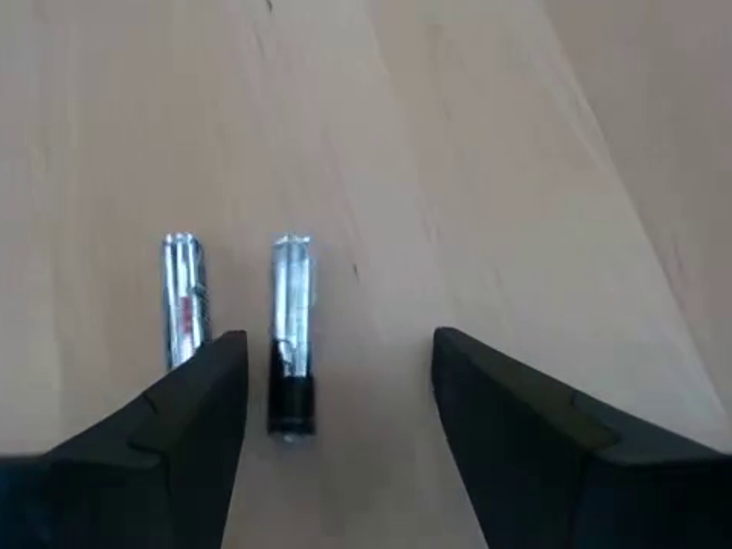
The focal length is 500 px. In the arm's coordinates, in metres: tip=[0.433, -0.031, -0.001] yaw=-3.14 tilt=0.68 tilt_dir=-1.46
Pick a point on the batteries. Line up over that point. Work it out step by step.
Batteries: pixel (288, 336)
Spot straight below the gripper: (342, 357)
Error right in the image ≈ -0.012 m
Error up in the image ≈ 0.004 m
Image right, in the arm's axes = (cos(yaw), sin(yaw)) = (cos(-3.14), sin(-3.14)) = (-1.000, -0.002)
Image up, in the arm's axes = (-sin(yaw), cos(yaw)) = (0.002, -1.000)
Move = error right * image right + error up * image up = -0.012 * (-1.000, -0.002) + 0.004 * (0.002, -1.000) = (0.012, -0.004) m
Goal = tip + move = (0.433, -0.031) + (0.012, -0.004) = (0.445, -0.035) m
Length of the move = sqrt(0.012^2 + (-0.004)^2) = 0.013 m
Already lined up (within 0.02 m)? 0.013 < 0.02, so yes
